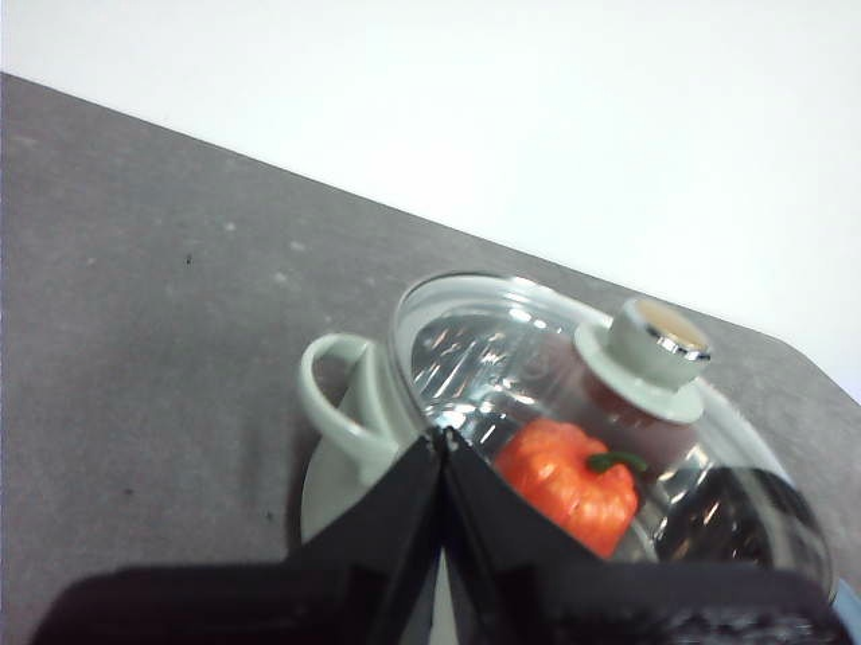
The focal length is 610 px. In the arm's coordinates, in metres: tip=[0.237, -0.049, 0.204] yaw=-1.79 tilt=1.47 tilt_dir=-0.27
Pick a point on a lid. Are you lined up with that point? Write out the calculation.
Lid: pixel (643, 403)
Where the gripper would land, going straight down: below the picture
Offset right in the picture ≈ 0.111 m
Offset up in the picture ≈ 0.118 m
Picture right, in the arm's axes = (cos(yaw), sin(yaw)) = (cos(-1.79), sin(-1.79)) = (-0.217, -0.976)
Picture up, in the arm's axes = (-sin(yaw), cos(yaw)) = (0.976, -0.217)
Move = offset right * picture right + offset up * picture up = 0.111 * (-0.217, -0.976) + 0.118 * (0.976, -0.217) = (0.091, -0.134) m
Goal = tip + move = (0.237, -0.049) + (0.091, -0.134) = (0.328, -0.183) m
Length of the move = sqrt(0.091^2 + (-0.134)^2) = 0.162 m
Lined up (within 0.02 m)? 0.162 >= 0.02, so no
